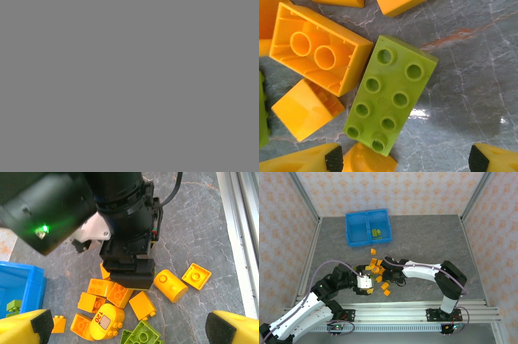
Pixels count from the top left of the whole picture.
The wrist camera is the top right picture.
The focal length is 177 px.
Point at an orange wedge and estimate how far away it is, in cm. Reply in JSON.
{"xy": [304, 113], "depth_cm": 11.5}
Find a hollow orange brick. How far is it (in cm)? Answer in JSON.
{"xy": [320, 55], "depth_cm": 9.4}
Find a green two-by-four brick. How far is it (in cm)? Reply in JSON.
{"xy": [390, 95], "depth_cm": 9.3}
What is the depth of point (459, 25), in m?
0.09
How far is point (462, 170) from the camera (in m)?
0.12
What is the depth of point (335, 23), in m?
0.10
